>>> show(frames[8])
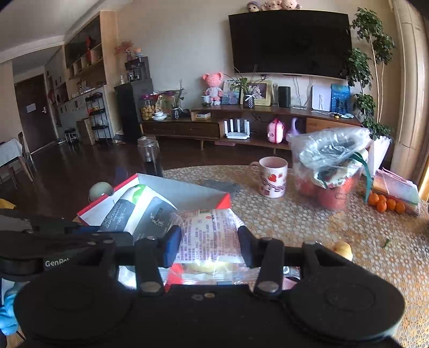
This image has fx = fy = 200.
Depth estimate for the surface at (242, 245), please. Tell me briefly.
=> Its depth is about 4.6 inches.
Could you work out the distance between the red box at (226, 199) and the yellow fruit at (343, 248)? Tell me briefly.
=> About 9.8 inches, straight-line.
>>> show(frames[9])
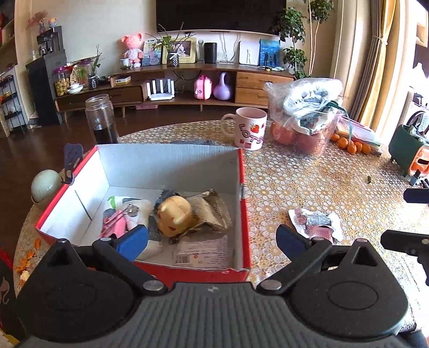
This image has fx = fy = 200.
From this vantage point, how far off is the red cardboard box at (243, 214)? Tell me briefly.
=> Maybe 8.9 inches.
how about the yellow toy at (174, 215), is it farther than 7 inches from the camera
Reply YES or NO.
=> YES
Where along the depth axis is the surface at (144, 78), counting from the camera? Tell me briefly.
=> It's 65.8 inches away.
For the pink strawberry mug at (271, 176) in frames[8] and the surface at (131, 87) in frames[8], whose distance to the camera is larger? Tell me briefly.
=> Farther: the surface at (131, 87) in frames[8]
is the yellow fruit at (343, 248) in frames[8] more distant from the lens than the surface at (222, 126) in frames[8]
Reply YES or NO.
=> NO
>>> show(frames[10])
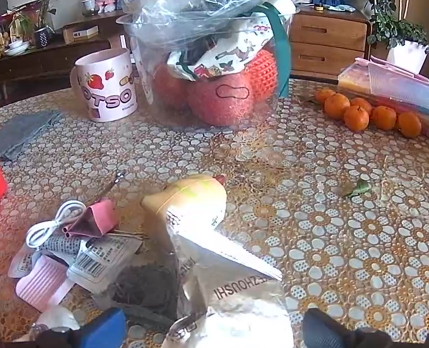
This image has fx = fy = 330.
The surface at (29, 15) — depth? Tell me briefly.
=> Approximately 75.2 inches.
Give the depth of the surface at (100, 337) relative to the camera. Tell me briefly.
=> Close to 3.7 inches.
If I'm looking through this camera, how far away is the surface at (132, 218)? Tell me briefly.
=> Maybe 11.6 inches.
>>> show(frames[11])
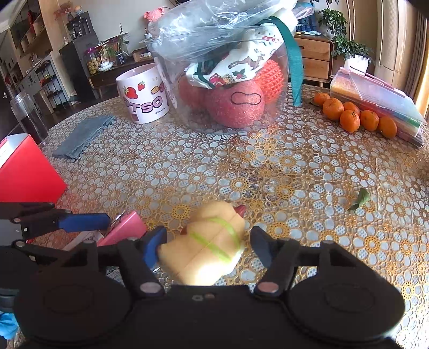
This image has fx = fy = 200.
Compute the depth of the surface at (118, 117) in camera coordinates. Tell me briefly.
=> About 15.2 inches from the camera.
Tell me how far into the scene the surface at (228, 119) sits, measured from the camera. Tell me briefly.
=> 10.3 inches.
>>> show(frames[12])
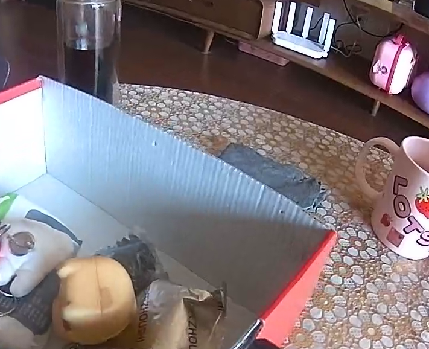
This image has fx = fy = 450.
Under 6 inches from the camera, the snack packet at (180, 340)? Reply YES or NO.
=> NO
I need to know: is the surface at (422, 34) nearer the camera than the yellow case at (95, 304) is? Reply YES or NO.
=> NO
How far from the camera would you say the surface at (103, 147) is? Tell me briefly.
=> About 14.0 inches.
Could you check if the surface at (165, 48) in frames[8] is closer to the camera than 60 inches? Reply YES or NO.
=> NO
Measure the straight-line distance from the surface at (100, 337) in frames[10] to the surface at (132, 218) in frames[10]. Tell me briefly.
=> I get 8.0 inches.
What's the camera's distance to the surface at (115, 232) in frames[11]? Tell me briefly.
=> Maybe 6.2 inches.
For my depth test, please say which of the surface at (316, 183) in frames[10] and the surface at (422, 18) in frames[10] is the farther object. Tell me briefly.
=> The surface at (422, 18) in frames[10], by depth.
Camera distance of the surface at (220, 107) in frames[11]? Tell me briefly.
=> Roughly 10.0 inches.
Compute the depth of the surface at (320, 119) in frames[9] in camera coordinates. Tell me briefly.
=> 17.9 inches from the camera.
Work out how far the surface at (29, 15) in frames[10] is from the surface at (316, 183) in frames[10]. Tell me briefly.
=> It's about 95.2 inches.
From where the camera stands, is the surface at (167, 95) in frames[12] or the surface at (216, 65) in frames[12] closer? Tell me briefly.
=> The surface at (167, 95) in frames[12] is in front.
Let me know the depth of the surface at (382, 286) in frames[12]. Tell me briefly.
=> The surface at (382, 286) in frames[12] sits about 15.0 inches away.
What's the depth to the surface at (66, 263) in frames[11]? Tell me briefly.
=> Depth: 2.4 inches.
